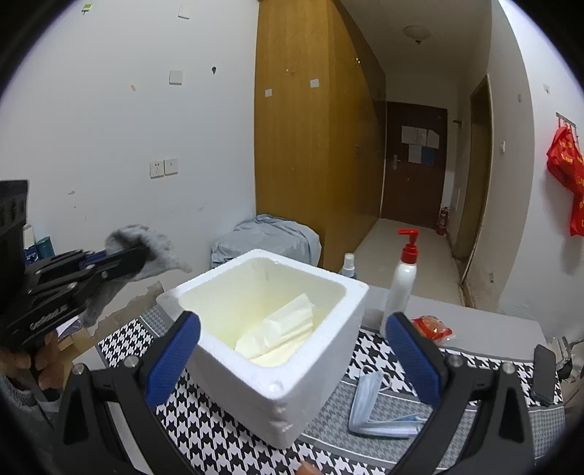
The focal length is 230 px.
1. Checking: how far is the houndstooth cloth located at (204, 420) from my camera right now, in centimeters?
~21.9 cm
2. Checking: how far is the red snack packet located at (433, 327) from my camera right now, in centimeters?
~34.5 cm
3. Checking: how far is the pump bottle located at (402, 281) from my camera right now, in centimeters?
~32.1 cm
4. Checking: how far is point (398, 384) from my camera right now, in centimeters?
~27.0 cm
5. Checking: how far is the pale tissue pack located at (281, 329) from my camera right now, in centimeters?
~27.7 cm
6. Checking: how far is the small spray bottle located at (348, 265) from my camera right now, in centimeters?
~39.8 cm
